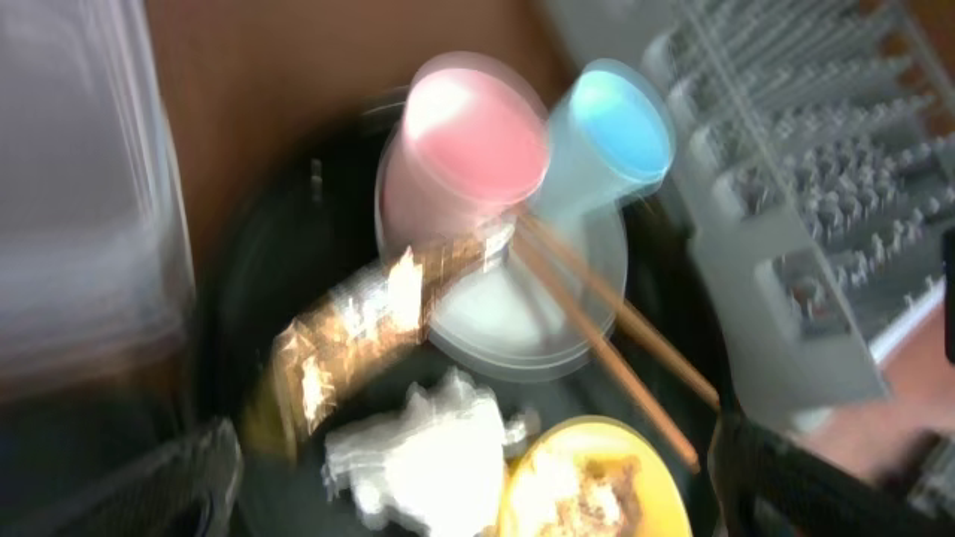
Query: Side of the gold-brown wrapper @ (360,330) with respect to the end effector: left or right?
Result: left
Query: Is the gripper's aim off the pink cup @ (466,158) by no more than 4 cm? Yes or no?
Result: yes
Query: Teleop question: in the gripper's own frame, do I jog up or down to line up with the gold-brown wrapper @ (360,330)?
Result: down
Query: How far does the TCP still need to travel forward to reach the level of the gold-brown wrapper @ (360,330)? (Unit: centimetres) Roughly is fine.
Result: 13 cm
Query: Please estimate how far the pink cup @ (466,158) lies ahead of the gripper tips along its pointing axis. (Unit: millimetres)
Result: 170 mm
